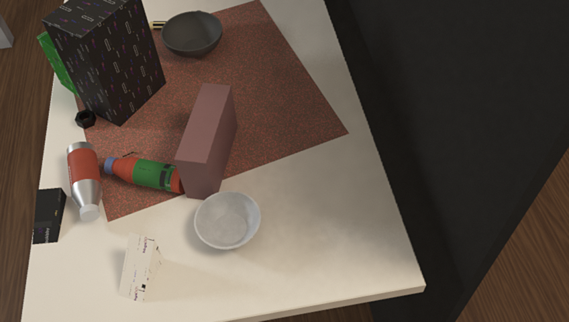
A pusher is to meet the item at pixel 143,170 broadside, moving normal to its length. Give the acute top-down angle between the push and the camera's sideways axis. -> 73°
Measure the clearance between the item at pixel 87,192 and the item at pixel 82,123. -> 7.3 cm
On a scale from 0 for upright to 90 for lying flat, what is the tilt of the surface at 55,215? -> 74°
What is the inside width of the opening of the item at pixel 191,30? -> 12.0 cm
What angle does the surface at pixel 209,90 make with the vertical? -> 90°
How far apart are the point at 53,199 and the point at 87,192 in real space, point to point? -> 7.1 cm
